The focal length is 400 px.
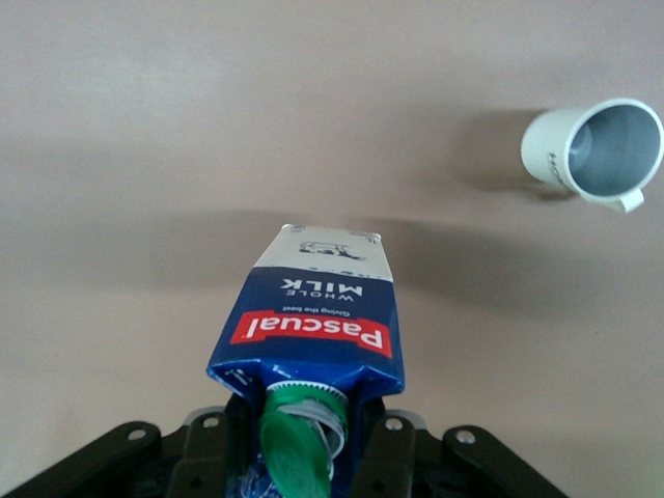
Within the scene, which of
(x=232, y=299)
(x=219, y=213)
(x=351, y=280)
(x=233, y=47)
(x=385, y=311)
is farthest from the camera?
(x=232, y=299)

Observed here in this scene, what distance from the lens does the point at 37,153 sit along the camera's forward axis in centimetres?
43.7

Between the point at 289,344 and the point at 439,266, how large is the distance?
362 millimetres

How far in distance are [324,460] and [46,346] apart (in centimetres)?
53.9

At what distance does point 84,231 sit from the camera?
463mm

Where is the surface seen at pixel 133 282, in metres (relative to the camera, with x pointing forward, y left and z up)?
(0.481, 0.243, -0.035)

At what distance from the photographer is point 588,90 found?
0.411 meters

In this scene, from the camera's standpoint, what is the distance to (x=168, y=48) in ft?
1.328

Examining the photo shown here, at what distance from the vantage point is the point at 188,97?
41.8cm

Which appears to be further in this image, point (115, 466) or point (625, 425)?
point (625, 425)

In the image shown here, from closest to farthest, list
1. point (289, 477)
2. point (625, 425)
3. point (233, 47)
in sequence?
point (289, 477), point (233, 47), point (625, 425)

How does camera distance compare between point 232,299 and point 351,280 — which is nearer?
point 351,280

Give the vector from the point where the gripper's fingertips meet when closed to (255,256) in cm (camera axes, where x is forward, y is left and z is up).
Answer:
(30.4, 8.2, 5.8)

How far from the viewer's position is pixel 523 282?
18.62 inches

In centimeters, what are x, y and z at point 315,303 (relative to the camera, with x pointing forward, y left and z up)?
(16.0, 0.8, -2.0)

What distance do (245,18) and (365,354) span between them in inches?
15.26

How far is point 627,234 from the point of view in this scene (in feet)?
1.490

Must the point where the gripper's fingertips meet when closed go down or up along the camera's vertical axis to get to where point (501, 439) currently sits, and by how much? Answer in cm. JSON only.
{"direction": "down", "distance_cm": 18.9}

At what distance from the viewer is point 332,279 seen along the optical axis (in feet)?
0.599

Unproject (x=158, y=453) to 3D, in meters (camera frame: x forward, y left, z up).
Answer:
(0.109, 0.048, -0.055)

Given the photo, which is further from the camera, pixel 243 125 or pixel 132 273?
pixel 132 273

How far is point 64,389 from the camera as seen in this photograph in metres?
0.528

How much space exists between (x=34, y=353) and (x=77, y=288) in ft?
0.379

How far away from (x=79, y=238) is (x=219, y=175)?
18.6cm

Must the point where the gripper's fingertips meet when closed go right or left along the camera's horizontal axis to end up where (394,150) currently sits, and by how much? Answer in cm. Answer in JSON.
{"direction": "right", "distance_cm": 7.4}

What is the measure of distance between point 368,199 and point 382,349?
324 mm

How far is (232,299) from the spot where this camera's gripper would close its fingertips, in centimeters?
34.0
